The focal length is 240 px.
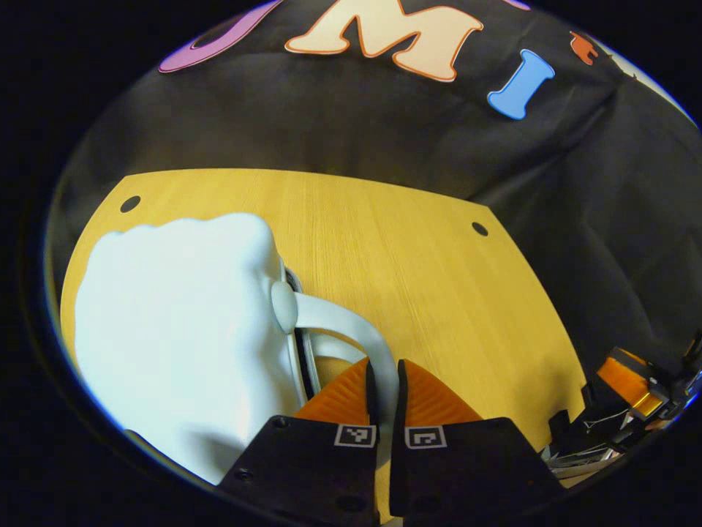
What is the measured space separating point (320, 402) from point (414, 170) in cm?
55.8

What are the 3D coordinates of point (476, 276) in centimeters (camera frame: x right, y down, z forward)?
(24.3, 2.8, 40.8)

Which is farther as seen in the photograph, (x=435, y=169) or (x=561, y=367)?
(x=435, y=169)

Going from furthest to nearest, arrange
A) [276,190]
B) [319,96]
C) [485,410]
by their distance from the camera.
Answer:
[276,190] → [319,96] → [485,410]

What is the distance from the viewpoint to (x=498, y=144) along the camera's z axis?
0.436 metres

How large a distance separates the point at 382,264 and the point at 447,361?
197mm

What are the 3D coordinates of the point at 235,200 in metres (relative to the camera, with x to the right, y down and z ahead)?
(-0.223, -0.133, 0.392)

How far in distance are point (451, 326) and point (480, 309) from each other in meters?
0.080

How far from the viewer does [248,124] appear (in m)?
0.345

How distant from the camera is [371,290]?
0.334 metres

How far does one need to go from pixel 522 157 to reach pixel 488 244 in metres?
0.333

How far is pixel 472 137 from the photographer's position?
0.422m

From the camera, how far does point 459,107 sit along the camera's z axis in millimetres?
348

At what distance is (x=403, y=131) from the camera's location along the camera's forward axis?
0.407 metres

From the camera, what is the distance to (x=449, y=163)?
495 millimetres

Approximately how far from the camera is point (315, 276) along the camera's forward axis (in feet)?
1.078

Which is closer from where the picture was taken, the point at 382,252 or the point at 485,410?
the point at 485,410

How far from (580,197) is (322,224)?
94.9 centimetres

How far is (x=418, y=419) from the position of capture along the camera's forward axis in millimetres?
72

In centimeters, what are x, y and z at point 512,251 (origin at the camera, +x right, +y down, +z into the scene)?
(42.3, -3.9, 50.9)

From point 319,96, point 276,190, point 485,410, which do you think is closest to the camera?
point 485,410

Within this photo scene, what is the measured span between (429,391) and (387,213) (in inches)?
16.50
